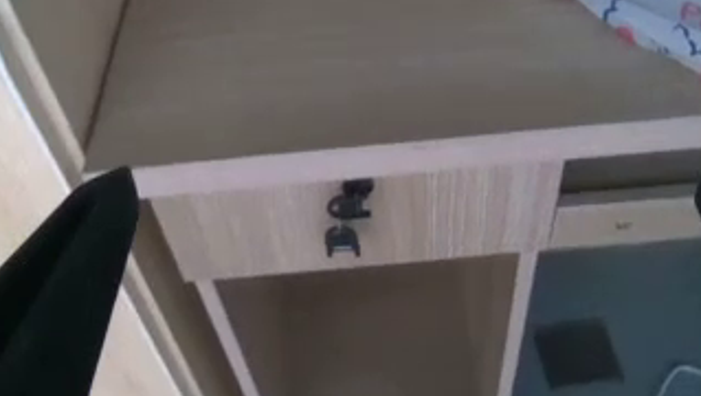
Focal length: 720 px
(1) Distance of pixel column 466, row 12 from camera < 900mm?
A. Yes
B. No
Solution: A
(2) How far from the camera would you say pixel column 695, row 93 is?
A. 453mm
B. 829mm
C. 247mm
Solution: A
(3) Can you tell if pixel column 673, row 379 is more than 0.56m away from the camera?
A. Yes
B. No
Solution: A
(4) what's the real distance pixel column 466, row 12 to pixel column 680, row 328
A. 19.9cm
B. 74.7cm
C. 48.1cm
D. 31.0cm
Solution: B
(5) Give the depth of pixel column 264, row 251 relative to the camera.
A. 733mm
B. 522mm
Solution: B
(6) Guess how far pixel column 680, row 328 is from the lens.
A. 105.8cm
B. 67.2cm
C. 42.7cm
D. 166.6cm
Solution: A
